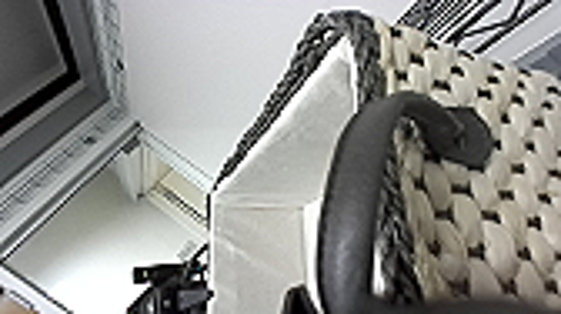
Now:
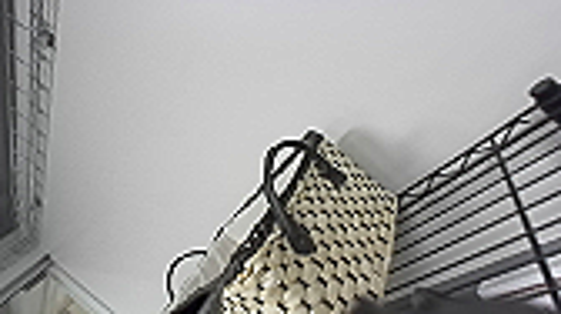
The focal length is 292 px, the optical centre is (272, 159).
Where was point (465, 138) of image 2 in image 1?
out of view
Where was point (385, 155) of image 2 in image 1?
out of view
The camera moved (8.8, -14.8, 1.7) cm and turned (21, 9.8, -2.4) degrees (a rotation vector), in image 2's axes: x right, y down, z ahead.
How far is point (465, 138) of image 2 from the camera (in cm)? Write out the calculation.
Same point in image 1: out of view, so can't triangulate
Estimated depth ≈ 43.6 cm
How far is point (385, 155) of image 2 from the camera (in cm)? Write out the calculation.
Same point in image 1: out of view, so can't triangulate
Estimated depth ≈ 49.3 cm
